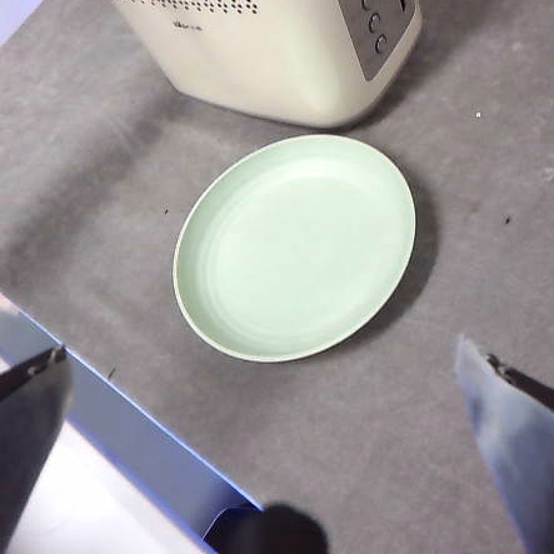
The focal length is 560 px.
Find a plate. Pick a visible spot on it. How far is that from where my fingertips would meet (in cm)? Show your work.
Where the fingertips would meet: at (269, 360), depth ≈ 13.4 cm
Plate: at (294, 246), depth ≈ 45.6 cm
Ahead = object depth - fingertip depth = 45.6 - 13.4 = 32.2 cm
Right of the fingertips ≈ 2.0 cm
Down from the fingertips ≈ -3.0 cm
Straight-line distance = √(ahead² + right² + down²) = √(32.2² + 2.0² + (-3.0)²) = 32.4 cm
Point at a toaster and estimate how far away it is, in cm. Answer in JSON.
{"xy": [292, 38], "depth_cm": 40.3}
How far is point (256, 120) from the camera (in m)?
0.55
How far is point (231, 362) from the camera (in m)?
0.43
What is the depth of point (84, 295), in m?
0.53
